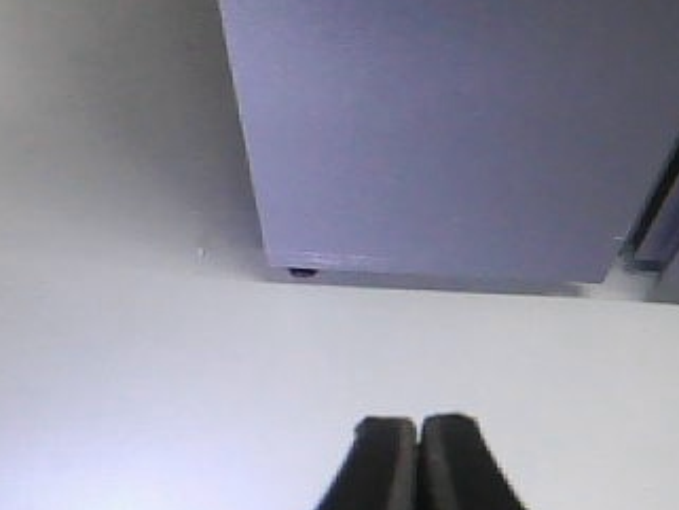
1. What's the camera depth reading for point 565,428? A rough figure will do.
104 cm
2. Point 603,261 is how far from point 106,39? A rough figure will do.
66 cm
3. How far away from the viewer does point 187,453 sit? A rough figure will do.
105 cm
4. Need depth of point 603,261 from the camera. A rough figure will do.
102 cm
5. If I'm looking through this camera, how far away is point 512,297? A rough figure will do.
111 cm
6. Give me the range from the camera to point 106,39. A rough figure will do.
128 cm
